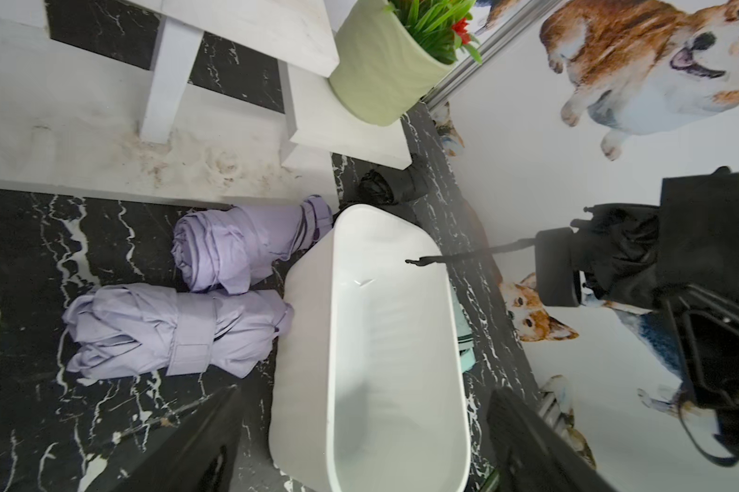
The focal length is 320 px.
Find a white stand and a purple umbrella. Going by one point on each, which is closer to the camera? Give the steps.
White stand: at (178, 42), depth: about 23.9 cm
Purple umbrella: at (228, 245), depth: about 30.2 cm
Comparison: 23.9 < 30.2
Answer: white stand
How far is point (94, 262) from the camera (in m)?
0.276
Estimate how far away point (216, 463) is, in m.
0.084
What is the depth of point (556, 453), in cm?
6.4
